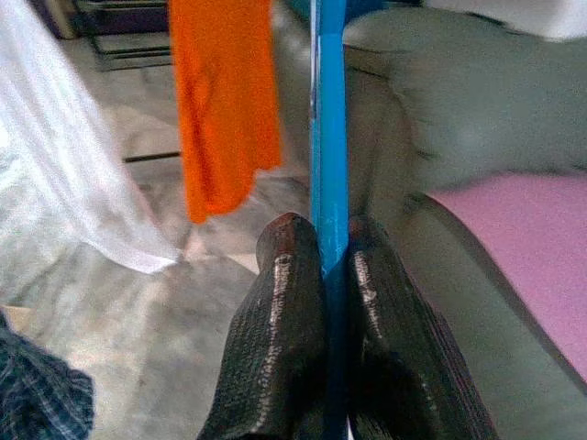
Input: which of the surface at (160,326) and the surface at (565,388) does the camera see from farther away
Tell me briefly.
Output: The surface at (160,326) is more distant.
Input: In this picture, how far from the camera is the surface at (475,66) (mm)? Tell me briefly.
Output: Approximately 532 mm.
Input: Which object has the greater depth, the surface at (561,395) or the surface at (412,149)? Tell me briefly.
Output: The surface at (412,149), by depth.
